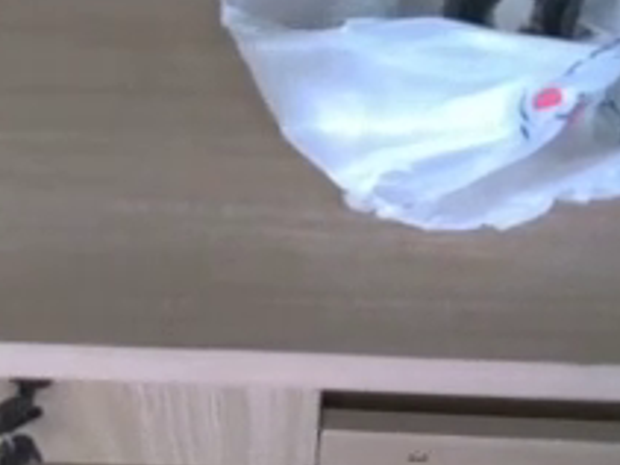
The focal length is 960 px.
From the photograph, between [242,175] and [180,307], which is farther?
[242,175]

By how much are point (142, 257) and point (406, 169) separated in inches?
5.13

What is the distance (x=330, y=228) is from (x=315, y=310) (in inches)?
2.02

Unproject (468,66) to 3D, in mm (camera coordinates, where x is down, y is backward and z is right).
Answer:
(-69, -431, 68)

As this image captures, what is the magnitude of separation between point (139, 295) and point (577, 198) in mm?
222

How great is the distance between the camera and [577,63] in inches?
17.41

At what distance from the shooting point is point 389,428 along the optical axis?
20.48 inches

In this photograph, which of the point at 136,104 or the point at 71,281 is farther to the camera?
the point at 136,104

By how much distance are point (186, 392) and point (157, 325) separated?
6.4cm

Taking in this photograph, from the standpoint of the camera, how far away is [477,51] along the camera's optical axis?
429 mm

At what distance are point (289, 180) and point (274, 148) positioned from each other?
0.024 meters

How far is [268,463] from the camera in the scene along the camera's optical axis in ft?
1.786

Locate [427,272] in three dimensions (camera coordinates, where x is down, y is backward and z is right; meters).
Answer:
(0.020, -0.465, 0.056)

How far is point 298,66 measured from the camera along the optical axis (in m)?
0.463

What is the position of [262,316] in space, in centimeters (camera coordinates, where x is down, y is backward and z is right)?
(3.9, -44.2, -2.1)

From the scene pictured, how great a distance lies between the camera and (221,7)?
0.586 m

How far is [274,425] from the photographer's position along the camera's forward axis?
0.510 m

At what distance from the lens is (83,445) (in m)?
0.519

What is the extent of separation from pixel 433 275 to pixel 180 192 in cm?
13.2

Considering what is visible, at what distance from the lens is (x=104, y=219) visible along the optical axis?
47.6 cm
